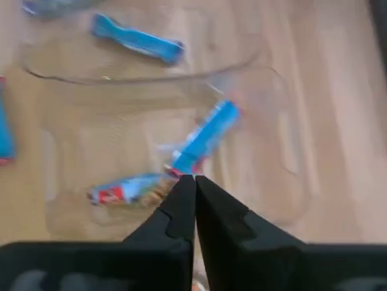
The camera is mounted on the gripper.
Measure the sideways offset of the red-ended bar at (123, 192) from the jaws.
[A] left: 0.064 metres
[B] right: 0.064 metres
[A] left: 0.064 metres
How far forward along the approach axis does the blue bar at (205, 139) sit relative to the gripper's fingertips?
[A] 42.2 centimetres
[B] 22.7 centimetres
[B] 22.7 centimetres
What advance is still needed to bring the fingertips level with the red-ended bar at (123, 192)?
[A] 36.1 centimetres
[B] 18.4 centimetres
[B] 18.4 centimetres
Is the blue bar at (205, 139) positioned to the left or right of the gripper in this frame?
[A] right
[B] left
[A] right
